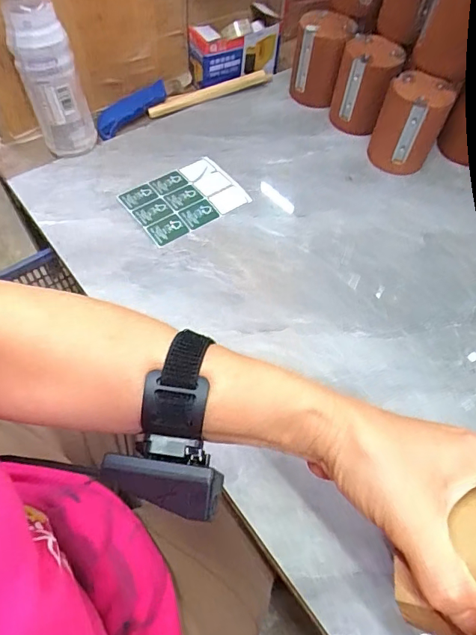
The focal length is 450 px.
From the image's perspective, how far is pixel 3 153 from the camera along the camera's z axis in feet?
2.010

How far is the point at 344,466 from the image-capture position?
24.3cm

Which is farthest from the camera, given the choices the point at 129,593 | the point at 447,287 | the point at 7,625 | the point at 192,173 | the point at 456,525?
the point at 192,173

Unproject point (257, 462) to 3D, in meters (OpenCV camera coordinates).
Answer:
(0.017, 0.129, 0.399)

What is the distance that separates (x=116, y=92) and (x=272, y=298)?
1.385 feet

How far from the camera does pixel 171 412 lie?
0.249 metres

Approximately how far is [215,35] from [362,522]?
2.221ft

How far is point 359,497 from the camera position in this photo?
0.236m

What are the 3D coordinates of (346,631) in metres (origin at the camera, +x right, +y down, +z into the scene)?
(0.081, 0.235, 0.336)

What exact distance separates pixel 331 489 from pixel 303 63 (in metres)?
0.574

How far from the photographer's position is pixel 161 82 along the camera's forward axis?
65.8 cm

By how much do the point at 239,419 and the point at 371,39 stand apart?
580mm

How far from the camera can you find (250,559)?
0.452 meters

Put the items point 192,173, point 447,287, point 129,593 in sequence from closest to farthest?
point 129,593 → point 447,287 → point 192,173

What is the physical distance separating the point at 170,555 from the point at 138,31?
0.662 m

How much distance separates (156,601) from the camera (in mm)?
353

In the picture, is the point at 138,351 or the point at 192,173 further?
the point at 192,173

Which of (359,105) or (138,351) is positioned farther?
(359,105)

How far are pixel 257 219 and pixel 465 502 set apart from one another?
1.305ft

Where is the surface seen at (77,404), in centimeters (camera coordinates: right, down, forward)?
(-9.0, 4.9, 25.1)

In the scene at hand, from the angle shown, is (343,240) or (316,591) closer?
(316,591)

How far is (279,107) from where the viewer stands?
2.234 ft

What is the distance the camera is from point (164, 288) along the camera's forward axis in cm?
49.6
